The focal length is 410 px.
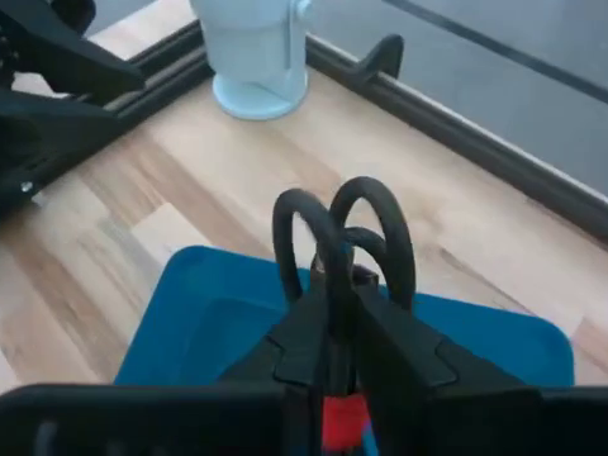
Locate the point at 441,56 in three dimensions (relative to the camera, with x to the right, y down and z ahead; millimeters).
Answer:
(620, -773, 1859)

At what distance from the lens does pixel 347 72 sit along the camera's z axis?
1.447 feet

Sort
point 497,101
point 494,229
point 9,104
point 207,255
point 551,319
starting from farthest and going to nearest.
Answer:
point 497,101 > point 494,229 > point 551,319 > point 207,255 > point 9,104

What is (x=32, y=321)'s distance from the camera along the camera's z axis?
0.327 metres

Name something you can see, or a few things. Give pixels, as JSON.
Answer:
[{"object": "pink-red band", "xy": [343, 423]}]

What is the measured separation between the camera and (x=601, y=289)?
32.3 centimetres

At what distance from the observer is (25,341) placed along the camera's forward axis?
318 millimetres

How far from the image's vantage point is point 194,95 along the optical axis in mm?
458

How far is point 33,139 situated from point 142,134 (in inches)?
9.74

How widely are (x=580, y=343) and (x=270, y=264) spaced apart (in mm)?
237

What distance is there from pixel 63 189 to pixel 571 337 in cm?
45.8

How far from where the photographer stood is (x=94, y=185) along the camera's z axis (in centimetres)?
39.7

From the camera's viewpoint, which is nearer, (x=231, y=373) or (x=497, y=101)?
(x=231, y=373)

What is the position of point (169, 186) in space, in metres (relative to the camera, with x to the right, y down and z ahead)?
(-0.129, -0.039, 0.393)

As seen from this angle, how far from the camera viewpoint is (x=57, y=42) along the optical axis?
0.644ft

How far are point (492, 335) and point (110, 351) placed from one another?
27.6 centimetres

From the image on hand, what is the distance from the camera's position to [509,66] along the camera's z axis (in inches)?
71.01

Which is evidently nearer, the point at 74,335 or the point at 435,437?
the point at 435,437
